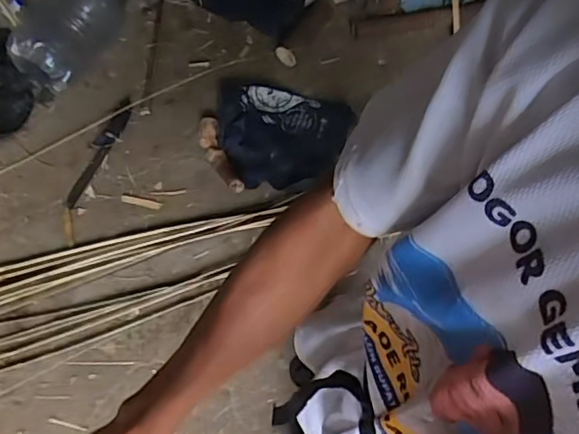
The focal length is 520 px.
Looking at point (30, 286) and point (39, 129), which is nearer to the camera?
point (30, 286)

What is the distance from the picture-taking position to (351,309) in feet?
1.864

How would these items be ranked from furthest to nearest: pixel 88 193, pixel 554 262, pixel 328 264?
pixel 88 193 → pixel 328 264 → pixel 554 262

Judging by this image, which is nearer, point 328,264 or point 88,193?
point 328,264

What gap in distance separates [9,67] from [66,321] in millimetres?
882

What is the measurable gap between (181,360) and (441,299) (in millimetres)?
210

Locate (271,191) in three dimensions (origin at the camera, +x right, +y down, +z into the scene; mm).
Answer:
(-55, -77, 1584)

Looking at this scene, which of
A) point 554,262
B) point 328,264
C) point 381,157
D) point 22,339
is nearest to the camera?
point 554,262

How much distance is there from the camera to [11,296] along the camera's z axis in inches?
56.11

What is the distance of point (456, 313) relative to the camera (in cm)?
29.9

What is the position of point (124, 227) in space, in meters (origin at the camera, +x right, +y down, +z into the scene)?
(-0.491, 0.031, 1.528)

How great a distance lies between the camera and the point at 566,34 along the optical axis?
226 mm

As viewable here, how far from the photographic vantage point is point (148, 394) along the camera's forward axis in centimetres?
41.1

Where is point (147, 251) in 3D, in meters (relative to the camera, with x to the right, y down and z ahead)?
(-0.409, 0.098, 1.492)

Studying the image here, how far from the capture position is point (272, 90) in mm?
1692

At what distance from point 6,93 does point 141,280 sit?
808 mm

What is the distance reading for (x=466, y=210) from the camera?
0.895 feet

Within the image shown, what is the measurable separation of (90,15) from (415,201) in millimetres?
1691

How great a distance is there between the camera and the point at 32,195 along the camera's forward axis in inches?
61.78

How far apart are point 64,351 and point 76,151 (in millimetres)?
613

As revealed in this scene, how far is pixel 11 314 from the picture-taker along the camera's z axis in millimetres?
1405

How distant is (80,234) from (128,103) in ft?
1.467
